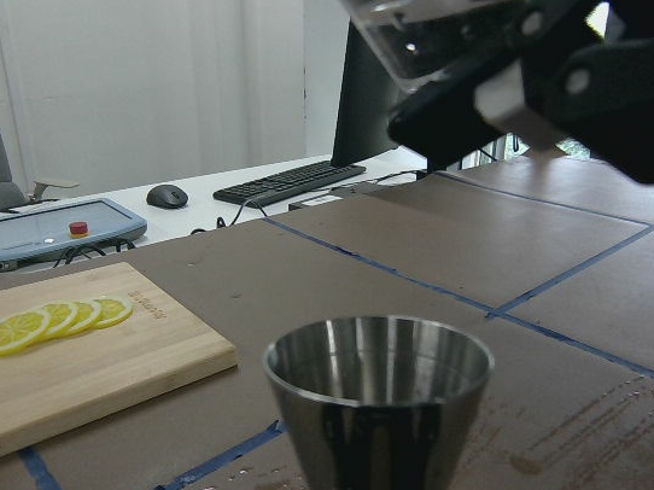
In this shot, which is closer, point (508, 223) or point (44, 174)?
point (508, 223)

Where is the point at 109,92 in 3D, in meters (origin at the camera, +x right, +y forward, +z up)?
(-0.976, 2.533, 0.685)

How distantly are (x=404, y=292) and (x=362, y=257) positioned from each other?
107 mm

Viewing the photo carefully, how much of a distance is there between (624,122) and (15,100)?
2614 mm

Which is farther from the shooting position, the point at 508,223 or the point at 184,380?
the point at 508,223

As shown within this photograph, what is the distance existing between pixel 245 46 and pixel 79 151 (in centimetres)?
87.9

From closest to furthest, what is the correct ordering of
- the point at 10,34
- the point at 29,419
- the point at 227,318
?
the point at 29,419, the point at 227,318, the point at 10,34

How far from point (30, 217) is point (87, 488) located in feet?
2.88

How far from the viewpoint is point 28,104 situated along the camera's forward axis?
232.5 centimetres

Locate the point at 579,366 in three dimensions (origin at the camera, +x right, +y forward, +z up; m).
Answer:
(0.205, 0.452, -0.098)

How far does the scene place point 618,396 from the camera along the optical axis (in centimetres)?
41.3

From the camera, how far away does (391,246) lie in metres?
0.71

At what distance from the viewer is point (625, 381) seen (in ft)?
1.41

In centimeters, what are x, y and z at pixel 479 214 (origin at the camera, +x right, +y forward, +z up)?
(23.2, 85.2, 4.7)

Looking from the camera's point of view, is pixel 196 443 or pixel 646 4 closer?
pixel 646 4

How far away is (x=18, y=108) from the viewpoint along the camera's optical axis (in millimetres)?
2303

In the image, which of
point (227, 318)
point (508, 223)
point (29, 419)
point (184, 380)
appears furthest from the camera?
point (508, 223)

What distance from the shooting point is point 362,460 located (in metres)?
0.10

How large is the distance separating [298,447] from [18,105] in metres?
2.59

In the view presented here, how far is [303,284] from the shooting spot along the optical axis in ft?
1.99

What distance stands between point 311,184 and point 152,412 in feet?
3.33

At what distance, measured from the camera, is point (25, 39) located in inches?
88.86

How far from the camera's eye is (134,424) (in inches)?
15.16
